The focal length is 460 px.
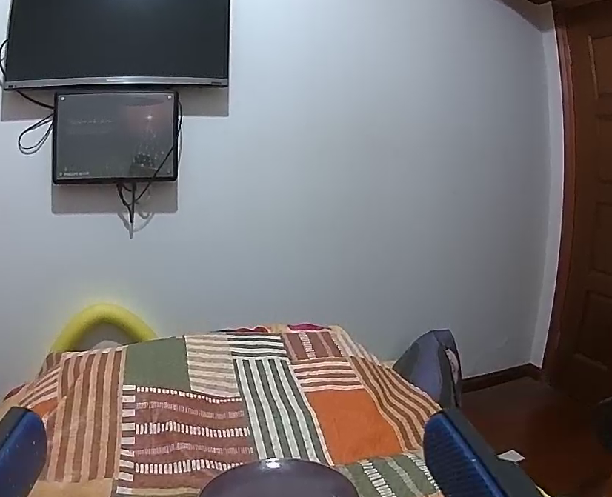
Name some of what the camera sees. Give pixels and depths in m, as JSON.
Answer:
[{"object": "cloth-covered table", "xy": [207, 396], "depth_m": 0.692}]

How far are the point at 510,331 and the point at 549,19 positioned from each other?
65.86 inches

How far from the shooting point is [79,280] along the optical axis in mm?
1345

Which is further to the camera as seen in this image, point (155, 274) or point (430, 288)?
point (430, 288)

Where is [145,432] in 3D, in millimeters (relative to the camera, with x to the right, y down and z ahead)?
(-226, 265, 587)

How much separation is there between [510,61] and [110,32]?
1.800m

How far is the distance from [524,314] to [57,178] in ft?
7.246

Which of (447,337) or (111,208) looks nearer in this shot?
(111,208)

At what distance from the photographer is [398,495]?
50.4cm

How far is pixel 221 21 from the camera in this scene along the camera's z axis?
135.3 cm

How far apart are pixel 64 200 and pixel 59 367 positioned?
2.593 feet

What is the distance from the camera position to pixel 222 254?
1.526m

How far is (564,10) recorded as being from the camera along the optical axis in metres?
1.896

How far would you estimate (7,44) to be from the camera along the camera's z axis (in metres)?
1.092

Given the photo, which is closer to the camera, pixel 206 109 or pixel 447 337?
pixel 206 109

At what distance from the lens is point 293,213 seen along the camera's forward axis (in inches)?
63.32

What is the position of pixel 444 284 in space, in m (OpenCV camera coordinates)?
(0.611, 0.150, 1.931)

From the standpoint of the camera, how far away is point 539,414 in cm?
189.5
